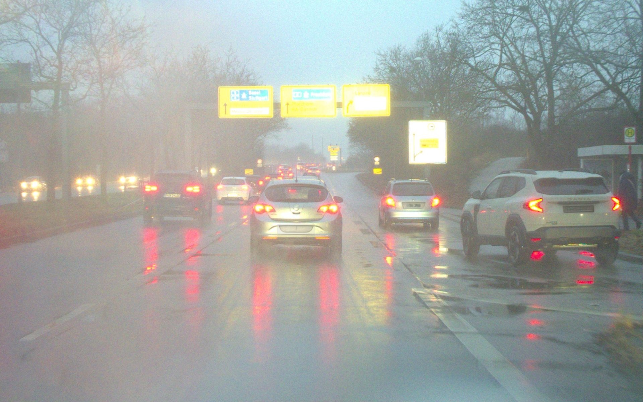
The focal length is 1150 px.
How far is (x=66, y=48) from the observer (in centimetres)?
4768

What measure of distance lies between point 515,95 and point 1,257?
55.2 metres

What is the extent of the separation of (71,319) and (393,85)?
61540mm

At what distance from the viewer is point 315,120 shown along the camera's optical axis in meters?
72.9

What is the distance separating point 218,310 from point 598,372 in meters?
64.6

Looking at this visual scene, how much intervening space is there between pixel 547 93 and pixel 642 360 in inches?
1977

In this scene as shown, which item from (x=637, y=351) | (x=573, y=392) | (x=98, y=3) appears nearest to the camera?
(x=573, y=392)

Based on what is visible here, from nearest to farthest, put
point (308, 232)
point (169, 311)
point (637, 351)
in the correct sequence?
point (637, 351) → point (308, 232) → point (169, 311)

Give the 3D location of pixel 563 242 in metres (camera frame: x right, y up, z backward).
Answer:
(3.95, -0.72, -18.59)

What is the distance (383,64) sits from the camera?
7254cm

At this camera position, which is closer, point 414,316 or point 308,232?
point 308,232

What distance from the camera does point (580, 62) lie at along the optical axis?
4652cm

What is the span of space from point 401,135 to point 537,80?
9.16 m

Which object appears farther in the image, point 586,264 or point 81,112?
point 81,112

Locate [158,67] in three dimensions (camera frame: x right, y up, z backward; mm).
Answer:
(-10066, 8074, -72002)

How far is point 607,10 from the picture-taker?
35.9 m

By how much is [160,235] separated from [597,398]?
65.4 metres

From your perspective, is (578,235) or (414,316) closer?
(578,235)

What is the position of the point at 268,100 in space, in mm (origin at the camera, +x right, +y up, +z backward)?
(-3227, 6066, -72787)

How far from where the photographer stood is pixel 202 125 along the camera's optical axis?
7267 centimetres

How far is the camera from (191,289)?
72631 mm

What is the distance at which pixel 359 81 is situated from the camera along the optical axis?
2862 inches

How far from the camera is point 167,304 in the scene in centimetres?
7226
